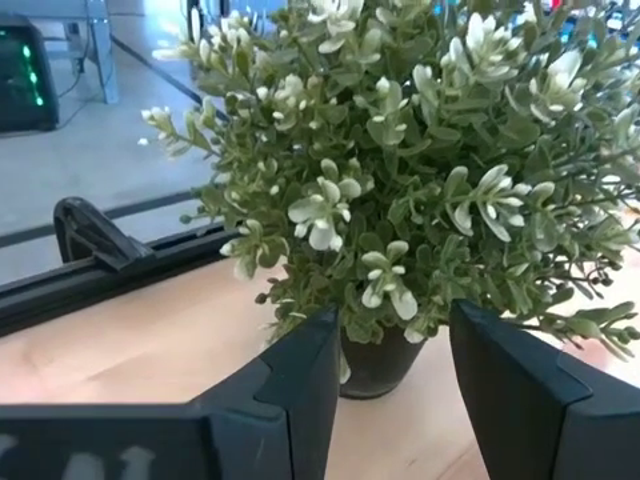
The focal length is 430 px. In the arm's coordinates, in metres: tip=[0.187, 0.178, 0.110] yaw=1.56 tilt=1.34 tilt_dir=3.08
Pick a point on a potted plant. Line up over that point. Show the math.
Potted plant: at (431, 139)
Where the gripper would land: below the picture
Error right in the picture ≈ 0.008 m
Error up in the picture ≈ 0.048 m
Picture right, in the arm's axes = (cos(yaw), sin(yaw)) = (cos(1.56), sin(1.56)) = (0.011, 1.000)
Picture up, in the arm's axes = (-sin(yaw), cos(yaw)) = (-1.000, 0.011)
Move = error right * picture right + error up * picture up = 0.008 * (0.011, 1.000) + 0.048 * (-1.000, 0.011) = (-0.048, 0.009) m
New position = tip + move = (0.187, 0.178) + (-0.048, 0.009) = (0.139, 0.187) m
Distance to move = sqrt((-0.048)^2 + 0.009^2) = 0.049 m
Lined up before the move (within 0.02 m)? 0.049 >= 0.02, so no
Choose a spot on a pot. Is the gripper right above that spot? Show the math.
Pot: at (380, 360)
Where the gripper would land: below the picture
Error right in the picture ≈ 0.020 m
Error up in the picture ≈ 0.070 m
Picture right, in the arm's axes = (cos(yaw), sin(yaw)) = (cos(1.56), sin(1.56)) = (0.011, 1.000)
Picture up, in the arm's axes = (-sin(yaw), cos(yaw)) = (-1.000, 0.011)
Move = error right * picture right + error up * picture up = 0.020 * (0.011, 1.000) + 0.070 * (-1.000, 0.011) = (-0.070, 0.021) m
New position = tip + move = (0.187, 0.178) + (-0.070, 0.021) = (0.117, 0.199) m
Distance to move = sqrt((-0.070)^2 + 0.021^2) = 0.073 m
Lined up (within 0.02 m)? 0.073 >= 0.02, so no
